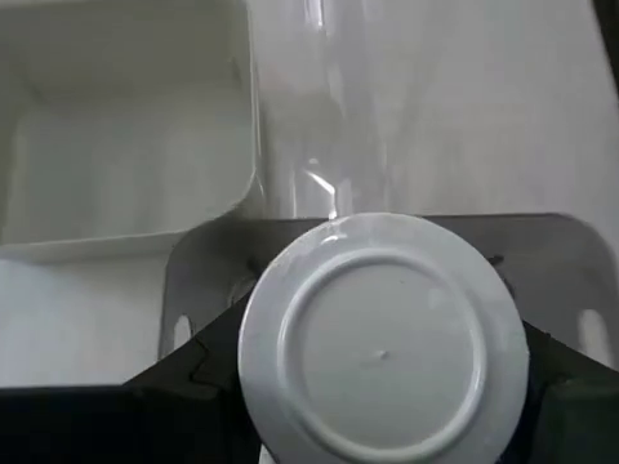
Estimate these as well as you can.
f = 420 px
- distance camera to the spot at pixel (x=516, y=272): 189 mm.
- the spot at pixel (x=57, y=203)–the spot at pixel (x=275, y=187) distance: 150 mm.
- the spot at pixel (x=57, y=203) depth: 289 mm.
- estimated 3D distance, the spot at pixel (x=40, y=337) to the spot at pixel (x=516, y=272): 282 mm.
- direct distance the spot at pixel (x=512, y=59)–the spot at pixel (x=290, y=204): 197 mm.
